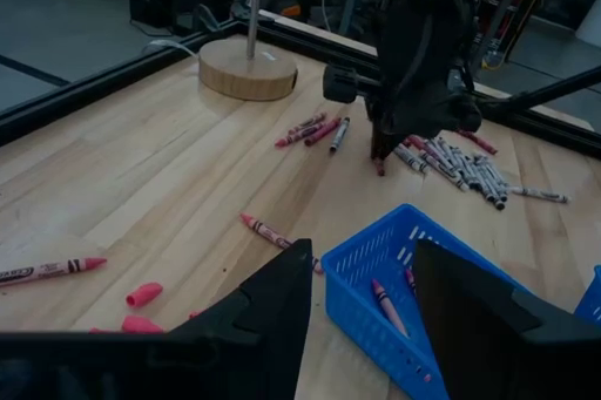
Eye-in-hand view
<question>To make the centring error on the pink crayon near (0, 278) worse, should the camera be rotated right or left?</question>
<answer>right</answer>
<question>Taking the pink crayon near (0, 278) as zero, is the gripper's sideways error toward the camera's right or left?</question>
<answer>right</answer>
